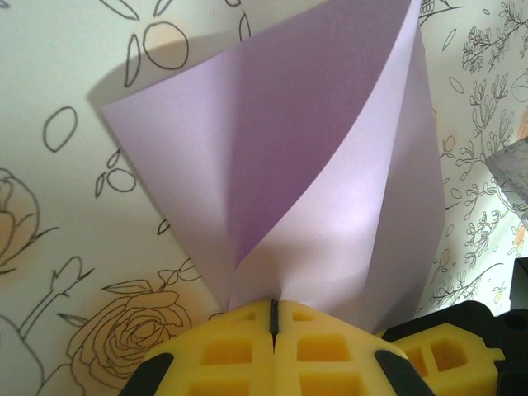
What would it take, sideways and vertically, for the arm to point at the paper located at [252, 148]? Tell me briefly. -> About 0.5 cm to the left and 4.9 cm up.
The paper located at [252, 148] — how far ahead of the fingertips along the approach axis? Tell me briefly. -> 0.6 cm ahead.
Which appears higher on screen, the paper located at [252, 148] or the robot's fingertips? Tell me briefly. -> In the shot, the paper located at [252, 148] appears higher than the robot's fingertips.
